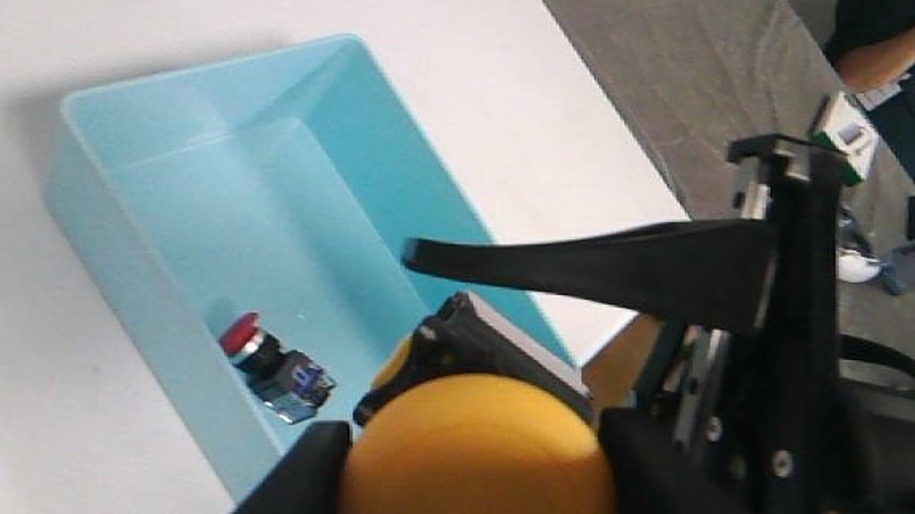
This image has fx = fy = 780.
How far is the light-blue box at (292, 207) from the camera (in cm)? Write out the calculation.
Physical span: about 24.9 cm
Edges: (121, 318), (417, 127)
Span in pixels = sqrt((417 - 121)^2 + (318 - 127)^2) = 352 px
Depth = focal length * physical span / span in pixels = 780 * 24.9 / 352 = 55.2 cm
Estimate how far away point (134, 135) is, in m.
0.514
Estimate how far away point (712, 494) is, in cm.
9.0
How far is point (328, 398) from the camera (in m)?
0.525
